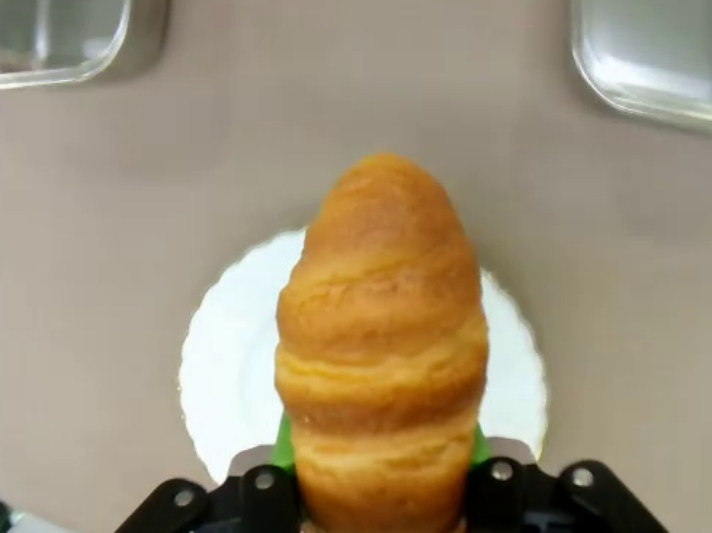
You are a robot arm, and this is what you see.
Of the plate seen at (218, 363) and the bread seen at (381, 333), the one nearer the lens is the bread.
The distance from the camera to the surface at (218, 180) exceeds that to the surface at (320, 244) by 0.190 m.
How much farther the surface at (587, 211) is than the surface at (163, 506) from the camera: 0.168 m.
From where the picture was taken, the surface at (112, 189) is about 0.307 m away.
The estimated depth of the surface at (118, 459) from the camera is 0.357 m.
Looking through the camera, the surface at (451, 487) is about 0.100 m away.
